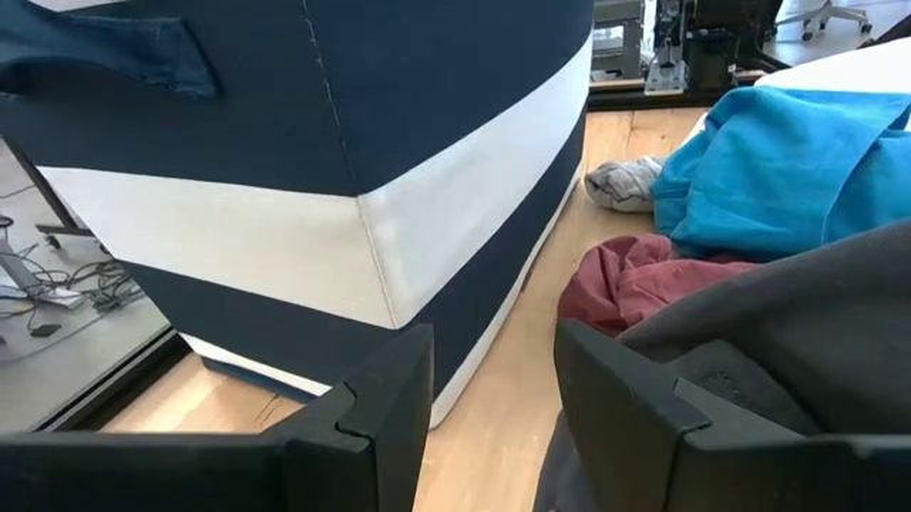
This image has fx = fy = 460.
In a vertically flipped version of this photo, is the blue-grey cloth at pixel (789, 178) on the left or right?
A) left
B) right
B
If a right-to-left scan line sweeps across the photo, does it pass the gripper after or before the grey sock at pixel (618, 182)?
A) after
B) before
A
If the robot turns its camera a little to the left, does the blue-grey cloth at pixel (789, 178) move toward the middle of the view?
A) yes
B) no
B
